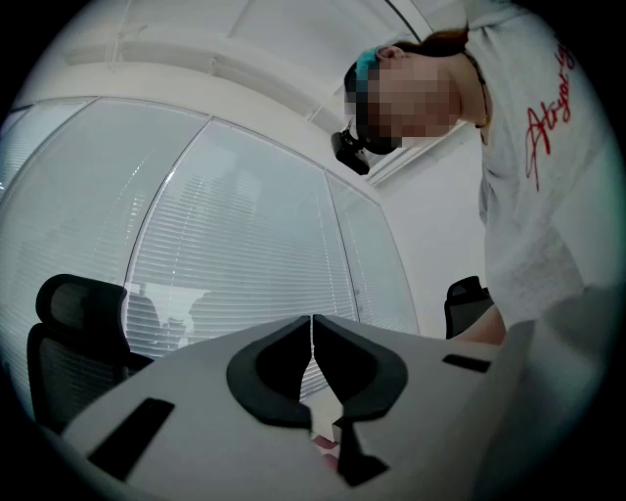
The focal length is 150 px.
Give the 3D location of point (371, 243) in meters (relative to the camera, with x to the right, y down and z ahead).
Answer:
(0.548, -0.051, 1.331)

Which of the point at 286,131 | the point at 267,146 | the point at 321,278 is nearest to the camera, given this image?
the point at 321,278

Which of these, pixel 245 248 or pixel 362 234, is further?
pixel 362 234

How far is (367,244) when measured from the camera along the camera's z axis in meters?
1.278

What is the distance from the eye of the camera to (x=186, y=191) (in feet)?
1.679

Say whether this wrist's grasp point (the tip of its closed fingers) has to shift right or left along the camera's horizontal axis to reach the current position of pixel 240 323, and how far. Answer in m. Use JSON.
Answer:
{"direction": "left", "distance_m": 0.278}

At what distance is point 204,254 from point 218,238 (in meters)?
0.092

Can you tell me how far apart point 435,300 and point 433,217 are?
1.024 m

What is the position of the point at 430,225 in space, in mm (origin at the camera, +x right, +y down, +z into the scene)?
(1496, -293, 1570)

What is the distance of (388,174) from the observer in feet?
6.365

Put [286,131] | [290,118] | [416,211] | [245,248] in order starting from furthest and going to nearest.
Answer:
[416,211] > [290,118] > [286,131] > [245,248]

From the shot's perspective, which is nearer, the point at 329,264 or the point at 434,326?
the point at 329,264

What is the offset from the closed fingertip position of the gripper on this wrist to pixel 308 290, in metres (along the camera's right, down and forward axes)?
(-0.030, 0.158, 0.619)

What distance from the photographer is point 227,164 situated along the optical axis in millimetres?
699

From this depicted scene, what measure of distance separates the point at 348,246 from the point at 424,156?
215.4 centimetres

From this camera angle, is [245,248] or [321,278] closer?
[245,248]

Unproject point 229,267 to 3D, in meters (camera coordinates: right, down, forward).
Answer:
(-0.332, 0.076, 0.538)

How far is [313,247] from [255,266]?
0.369m

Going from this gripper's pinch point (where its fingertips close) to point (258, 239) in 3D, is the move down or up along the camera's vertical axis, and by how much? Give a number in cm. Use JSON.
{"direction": "up", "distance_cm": 9.7}

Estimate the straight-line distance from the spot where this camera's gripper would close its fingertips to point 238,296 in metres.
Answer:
0.521

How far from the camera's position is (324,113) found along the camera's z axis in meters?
1.670

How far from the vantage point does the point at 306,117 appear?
172.9 cm

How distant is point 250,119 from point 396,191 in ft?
7.052

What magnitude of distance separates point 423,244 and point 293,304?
178.0 cm

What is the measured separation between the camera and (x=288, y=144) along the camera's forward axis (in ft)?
3.774

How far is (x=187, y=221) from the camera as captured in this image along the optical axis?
48.4 cm

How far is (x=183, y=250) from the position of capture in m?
0.444
